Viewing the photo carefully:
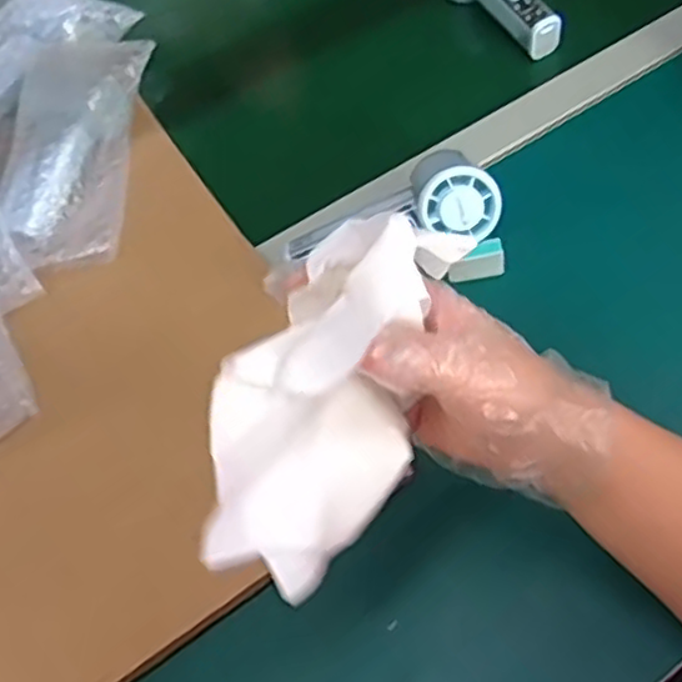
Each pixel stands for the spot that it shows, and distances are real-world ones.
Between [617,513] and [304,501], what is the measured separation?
0.515ft

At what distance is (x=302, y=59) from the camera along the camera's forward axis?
144.7 cm

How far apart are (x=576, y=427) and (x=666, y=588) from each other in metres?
0.12

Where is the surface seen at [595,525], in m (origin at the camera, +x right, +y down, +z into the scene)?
(0.130, 0.093, 0.388)

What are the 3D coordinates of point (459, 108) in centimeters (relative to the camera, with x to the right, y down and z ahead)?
(21.4, -42.0, 136.0)

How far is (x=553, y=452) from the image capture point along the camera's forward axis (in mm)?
333

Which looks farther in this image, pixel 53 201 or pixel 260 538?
pixel 53 201

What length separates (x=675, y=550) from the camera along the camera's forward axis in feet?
1.22

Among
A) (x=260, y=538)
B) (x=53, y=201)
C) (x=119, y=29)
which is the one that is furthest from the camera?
(x=119, y=29)

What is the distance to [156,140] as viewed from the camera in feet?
2.17

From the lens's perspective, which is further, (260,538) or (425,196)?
(425,196)

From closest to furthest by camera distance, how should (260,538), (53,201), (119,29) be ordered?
1. (260,538)
2. (53,201)
3. (119,29)

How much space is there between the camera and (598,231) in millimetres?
705

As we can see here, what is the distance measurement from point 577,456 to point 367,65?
118.2 cm

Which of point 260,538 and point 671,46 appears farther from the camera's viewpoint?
point 671,46

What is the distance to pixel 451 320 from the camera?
0.35 metres

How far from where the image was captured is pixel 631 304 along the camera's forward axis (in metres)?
0.71

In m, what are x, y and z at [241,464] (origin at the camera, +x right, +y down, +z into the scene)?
(-0.039, 0.051, 0.345)

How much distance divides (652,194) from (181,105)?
1.08 metres

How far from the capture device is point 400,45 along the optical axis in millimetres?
1327

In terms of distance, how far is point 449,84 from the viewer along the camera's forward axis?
134.2cm

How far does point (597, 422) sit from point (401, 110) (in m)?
1.20

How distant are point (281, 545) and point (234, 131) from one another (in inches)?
51.71
